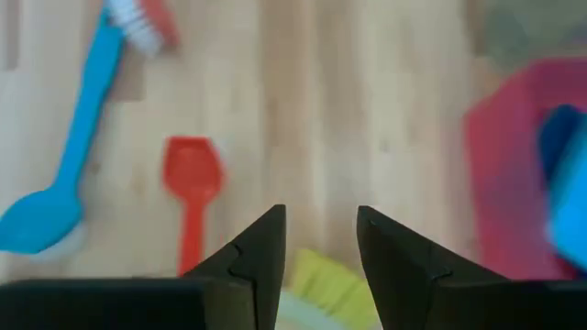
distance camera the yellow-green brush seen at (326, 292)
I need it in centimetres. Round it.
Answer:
approx. 21 centimetres
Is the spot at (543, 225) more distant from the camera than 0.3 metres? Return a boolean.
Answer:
false
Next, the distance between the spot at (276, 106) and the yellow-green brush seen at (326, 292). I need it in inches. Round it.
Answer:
approx. 6 inches
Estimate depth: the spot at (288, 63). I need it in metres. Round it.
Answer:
approx. 0.25 metres
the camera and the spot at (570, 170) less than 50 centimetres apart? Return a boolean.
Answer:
true
